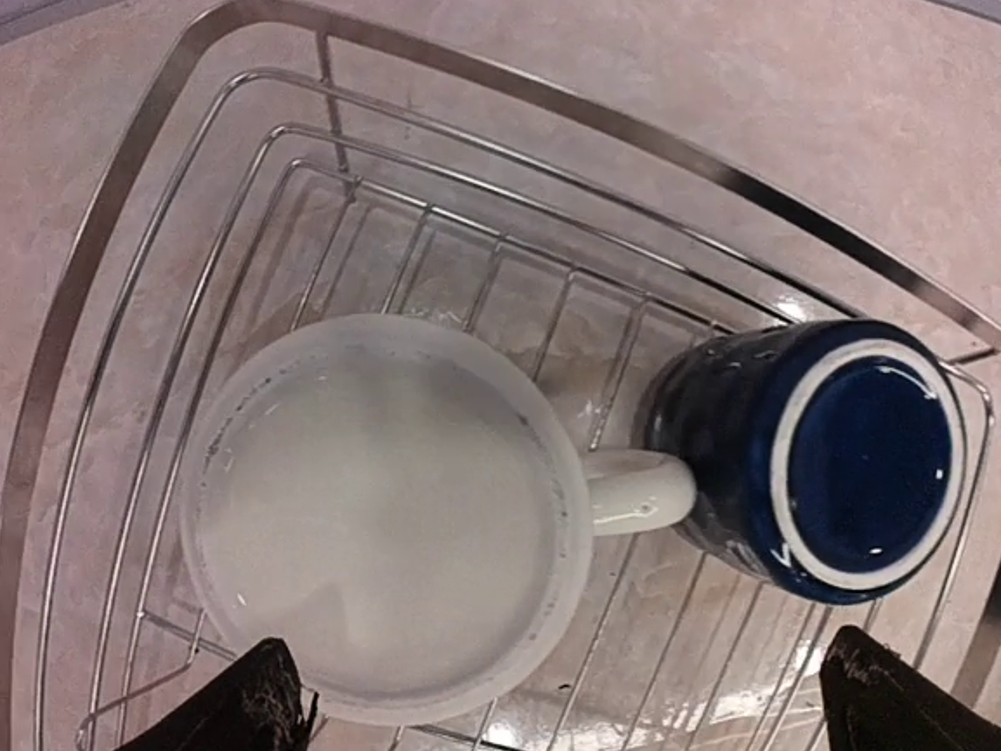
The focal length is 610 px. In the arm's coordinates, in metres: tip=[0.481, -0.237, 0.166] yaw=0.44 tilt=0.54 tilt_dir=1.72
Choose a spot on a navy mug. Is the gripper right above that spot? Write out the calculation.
Navy mug: pixel (817, 431)
Going straight down, the gripper lands at: (527, 601)
Offset right in the image ≈ 0.078 m
Offset up in the image ≈ 0.036 m
Image right, in the arm's axes = (cos(yaw), sin(yaw)) = (cos(0.44), sin(0.44)) = (0.905, 0.426)
Image up, in the arm's axes = (-sin(yaw), cos(yaw)) = (-0.426, 0.905)
Move = offset right × image right + offset up × image up = 0.078 × (0.905, 0.426) + 0.036 × (-0.426, 0.905) = (0.055, 0.066) m
Goal = tip + move = (0.481, -0.237) + (0.055, 0.066) = (0.536, -0.171) m
Length of the move = √(0.055² + 0.066²) = 0.086 m
Lined up (within 0.02 m)? 0.086 ≥ 0.02, so no
